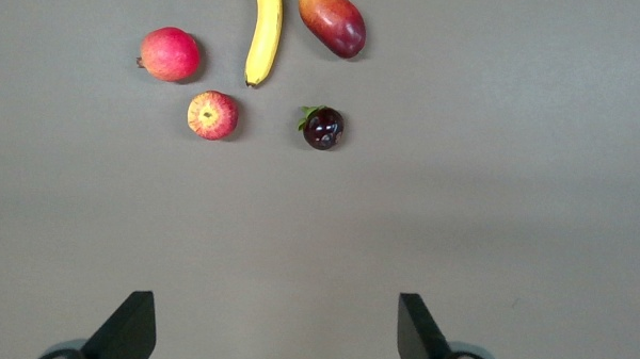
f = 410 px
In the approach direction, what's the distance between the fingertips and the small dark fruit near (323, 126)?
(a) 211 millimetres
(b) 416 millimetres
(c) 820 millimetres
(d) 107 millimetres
(b)
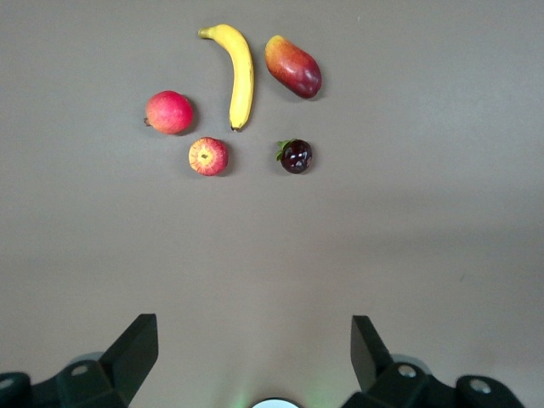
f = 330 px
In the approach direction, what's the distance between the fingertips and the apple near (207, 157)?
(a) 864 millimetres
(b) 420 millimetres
(b)
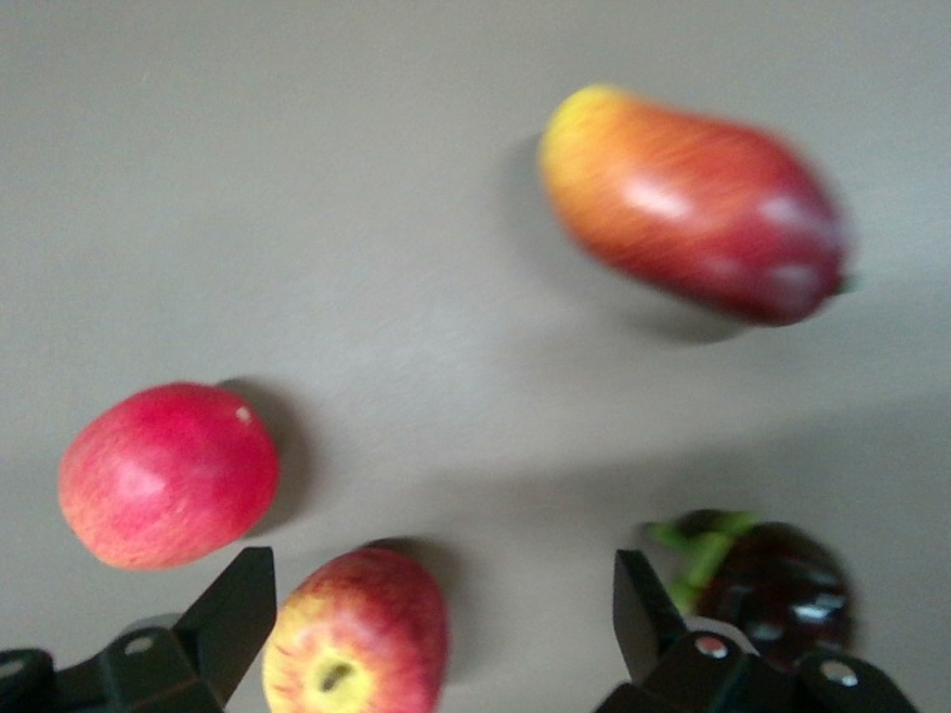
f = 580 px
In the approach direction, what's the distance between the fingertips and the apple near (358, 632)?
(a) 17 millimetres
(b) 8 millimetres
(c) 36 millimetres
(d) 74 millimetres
(c)
